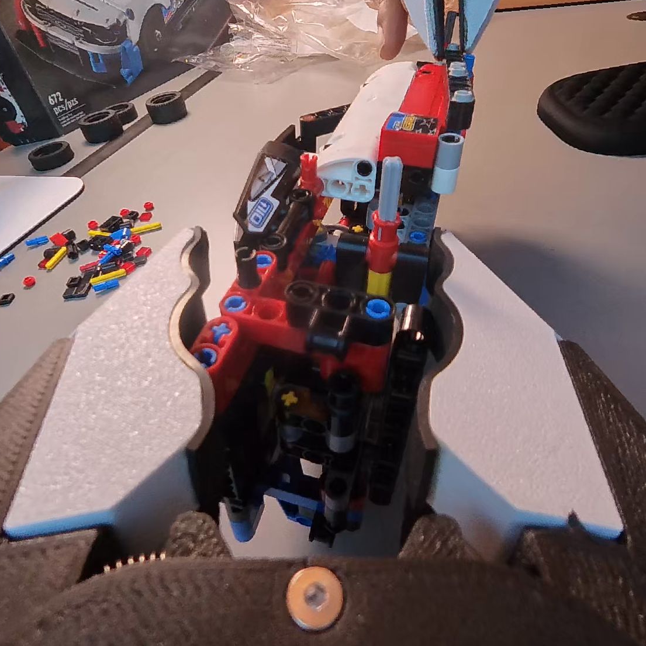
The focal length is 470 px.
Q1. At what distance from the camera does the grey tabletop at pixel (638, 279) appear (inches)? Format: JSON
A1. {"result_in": 10}

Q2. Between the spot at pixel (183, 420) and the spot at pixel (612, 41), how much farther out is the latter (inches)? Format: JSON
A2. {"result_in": 16}

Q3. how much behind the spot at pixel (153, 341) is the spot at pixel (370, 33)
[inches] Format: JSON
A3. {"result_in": 18}

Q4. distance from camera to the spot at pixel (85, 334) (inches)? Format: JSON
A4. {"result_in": 4}

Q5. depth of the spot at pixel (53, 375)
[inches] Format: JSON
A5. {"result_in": 3}

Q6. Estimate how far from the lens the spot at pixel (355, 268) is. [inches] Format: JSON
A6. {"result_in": 5}

